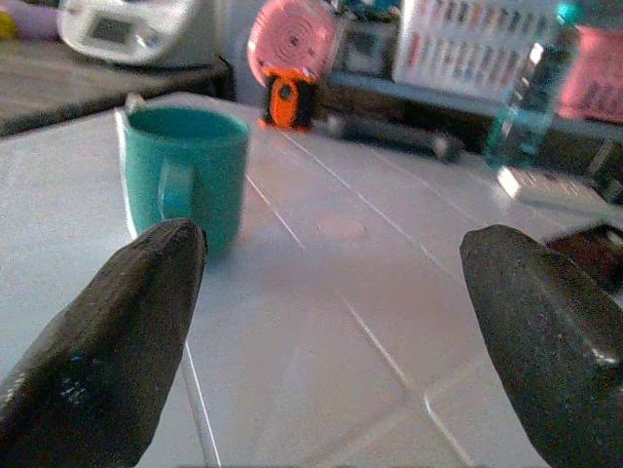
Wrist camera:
**Question:** Give the 3D distance separating the spot at pixel column 357, row 103 and the spot at pixel column 211, row 164. In cm, please. Number only.
**Answer:** 50.4

**Question:** how far the spot at pixel column 291, row 28 from the spot at pixel column 506, row 296
In cm, please. Number only.
**Answer:** 59.3

**Question:** Estimate the distance between the camera and the spot at pixel column 48, row 288. In cm, please. Number only.
**Answer:** 23.0

**Question:** Distance of the spot at pixel column 363, row 305 from the lens, in cm? Number only.
**Answer:** 26.1

**Question:** Does the spot at pixel column 506, row 296 or the spot at pixel column 211, row 164 sit farther from the camera?
**Answer:** spot at pixel column 211, row 164

**Question:** Depth estimate for the spot at pixel column 291, row 28, please. In cm, please. Number only.
**Answer:** 58.0

**Question:** depth of the spot at pixel column 87, row 28
In cm, please. Number only.
**Answer:** 76.6

**Question:** does the camera sit more than 40 cm from the spot at pixel column 357, row 103
**Answer:** Yes.

